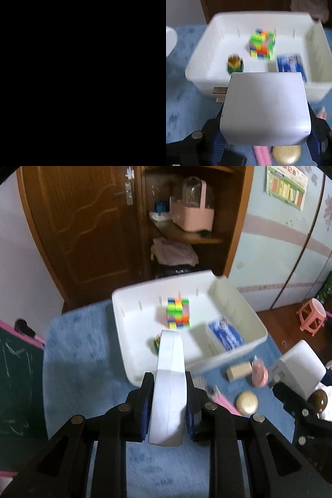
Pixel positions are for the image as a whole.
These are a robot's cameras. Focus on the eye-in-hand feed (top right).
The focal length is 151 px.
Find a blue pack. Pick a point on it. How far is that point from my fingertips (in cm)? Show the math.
Where the fingertips would meet: at (268, 107), depth: about 12.9 cm
Blue pack: at (291, 66), depth: about 31.7 cm
Ahead = object depth - fingertip depth = 31.7 - 12.9 = 18.8 cm
Right of the fingertips: about 5.2 cm
Down from the fingertips: about -3.7 cm
Total distance = sqrt(ahead^2 + right^2 + down^2) = sqrt(18.8^2 + 5.2^2 + (-3.7)^2) = 19.9 cm
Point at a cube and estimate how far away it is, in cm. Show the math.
Pixel: (262, 46)
Opposite edges: (258, 58), (264, 30)
Size in the image = sqrt((264 - 258)^2 + (58 - 30)^2) = 29 px
Actual size: about 7.9 cm
Depth = focal length * actual size / size in the image = 151 * 7.9 / 29 = 41.1 cm
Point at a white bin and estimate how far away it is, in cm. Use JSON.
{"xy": [323, 64], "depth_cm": 34.4}
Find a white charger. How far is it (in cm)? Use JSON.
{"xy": [265, 109], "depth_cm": 9.2}
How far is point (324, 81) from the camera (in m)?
0.32
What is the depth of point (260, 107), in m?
0.09
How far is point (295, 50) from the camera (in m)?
0.44
